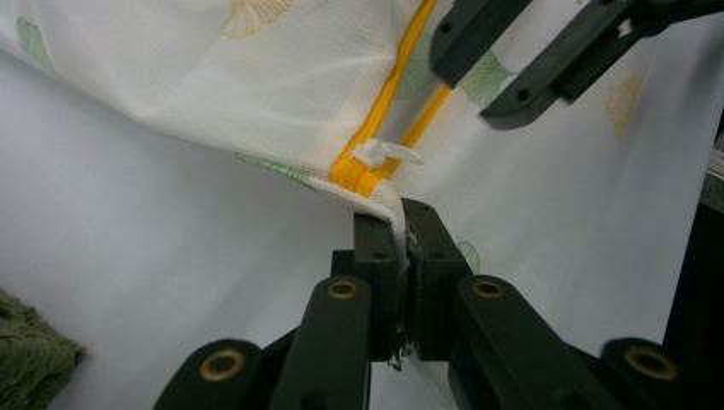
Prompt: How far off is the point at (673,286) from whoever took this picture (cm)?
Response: About 15.3 centimetres from the camera.

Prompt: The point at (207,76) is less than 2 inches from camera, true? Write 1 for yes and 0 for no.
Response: 0

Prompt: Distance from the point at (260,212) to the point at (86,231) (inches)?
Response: approx 2.7 inches

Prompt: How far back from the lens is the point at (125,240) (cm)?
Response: Approximately 14.6 centimetres.

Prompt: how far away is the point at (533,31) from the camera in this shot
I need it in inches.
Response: Close to 8.6 inches.

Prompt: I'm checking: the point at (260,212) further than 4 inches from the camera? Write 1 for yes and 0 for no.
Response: 1

